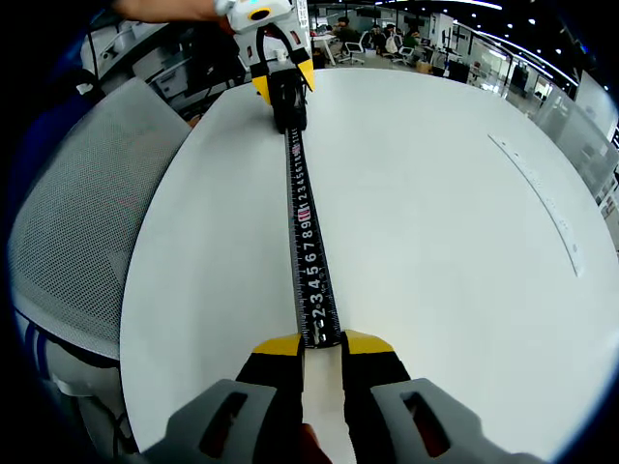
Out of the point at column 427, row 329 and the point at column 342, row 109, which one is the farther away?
It's the point at column 342, row 109.
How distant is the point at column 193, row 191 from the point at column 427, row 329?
roughly 27.4 centimeters
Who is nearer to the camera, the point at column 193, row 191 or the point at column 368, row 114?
The point at column 193, row 191, it seems.
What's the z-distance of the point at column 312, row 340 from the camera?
Somewhere near 10.8 centimeters.
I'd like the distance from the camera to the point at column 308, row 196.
That's 17.0 centimeters.
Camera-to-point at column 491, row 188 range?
Approximately 17.9 centimeters.
